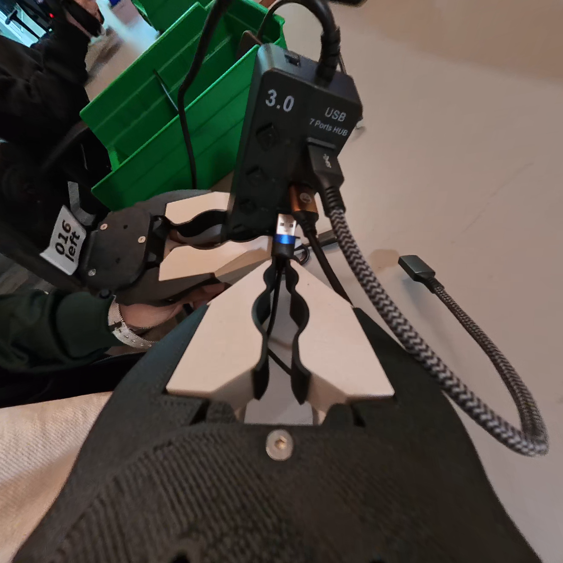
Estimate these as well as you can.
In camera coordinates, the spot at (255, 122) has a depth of 4.0 in.
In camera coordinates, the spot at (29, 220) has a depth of 5.1 in.
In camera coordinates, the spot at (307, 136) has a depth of 4.2 in.
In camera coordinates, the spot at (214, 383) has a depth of 2.6 in.
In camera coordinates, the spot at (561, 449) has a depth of 5.9 in.
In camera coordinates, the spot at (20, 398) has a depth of 9.8 in.
